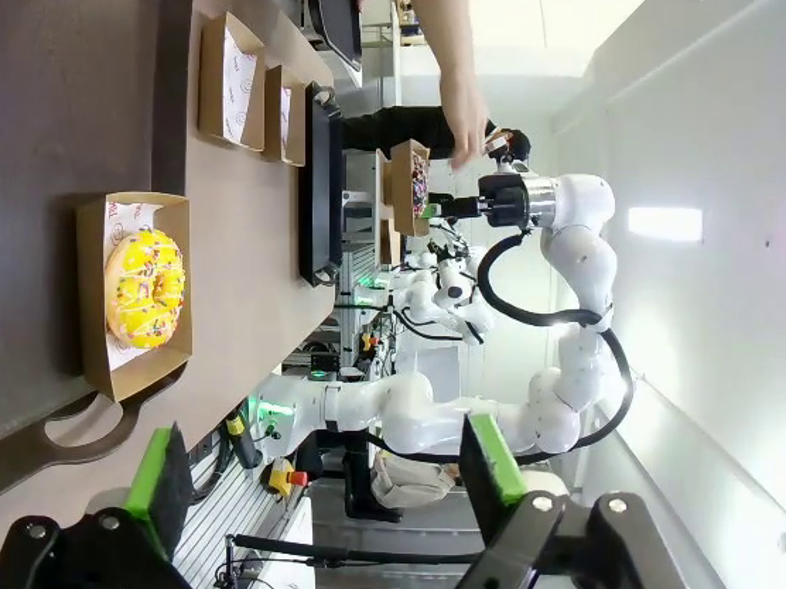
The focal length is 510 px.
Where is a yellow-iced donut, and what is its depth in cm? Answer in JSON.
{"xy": [143, 273], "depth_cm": 36.4}
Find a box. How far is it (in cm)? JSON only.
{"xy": [118, 383], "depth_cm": 34.9}
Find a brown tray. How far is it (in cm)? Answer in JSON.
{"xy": [53, 54], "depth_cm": 29.4}
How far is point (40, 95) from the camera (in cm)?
28.6
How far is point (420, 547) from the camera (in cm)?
339.4
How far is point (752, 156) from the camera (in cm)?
177.1
